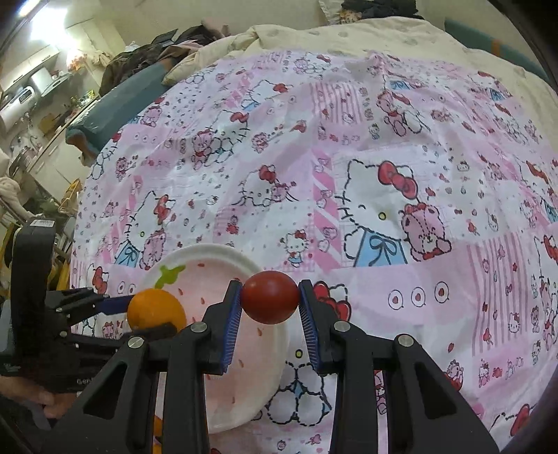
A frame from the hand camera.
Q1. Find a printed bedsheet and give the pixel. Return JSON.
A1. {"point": [384, 157]}

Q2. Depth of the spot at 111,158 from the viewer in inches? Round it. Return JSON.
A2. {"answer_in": 14}

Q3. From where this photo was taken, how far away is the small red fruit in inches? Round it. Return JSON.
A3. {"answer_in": 4}

